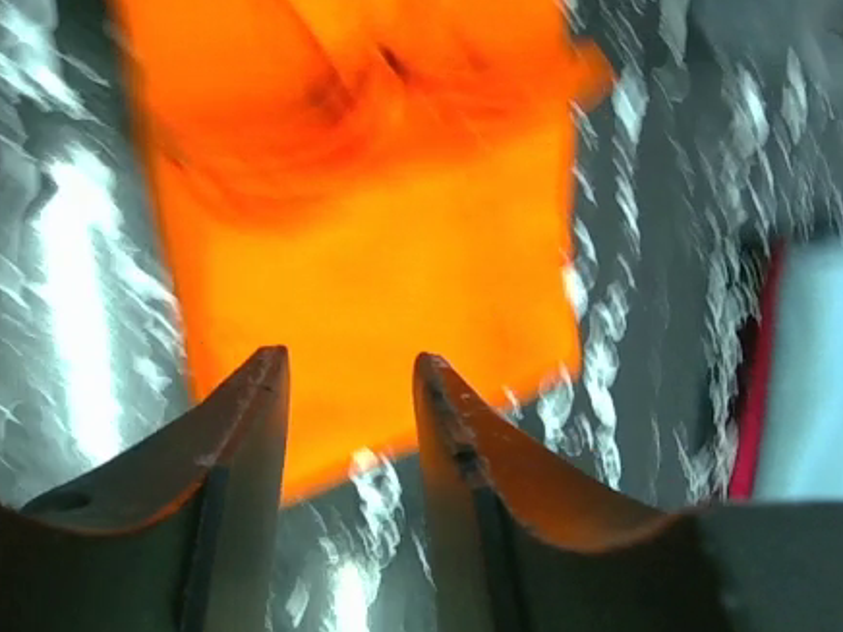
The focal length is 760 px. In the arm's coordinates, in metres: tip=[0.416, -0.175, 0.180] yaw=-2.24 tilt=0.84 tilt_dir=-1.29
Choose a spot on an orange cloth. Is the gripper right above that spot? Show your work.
Orange cloth: at (360, 78)
Where the gripper would land: (111, 242)
Error right in the image: about 0.098 m
Error up in the image: about 0.063 m
Image right, in the arm's axes = (cos(yaw), sin(yaw)) = (cos(-2.24), sin(-2.24)) = (-0.620, -0.784)
Image up, in the arm's axes = (-sin(yaw), cos(yaw)) = (0.784, -0.620)
Move = error right * image right + error up * image up = 0.098 * (-0.620, -0.784) + 0.063 * (0.784, -0.620) = (-0.011, -0.116) m
Goal = tip + move = (0.416, -0.175) + (-0.011, -0.116) = (0.405, -0.291) m
Length of the move = sqrt((-0.011)^2 + (-0.116)^2) = 0.117 m
Lined up (within 0.02 m)? 0.117 >= 0.02, so no
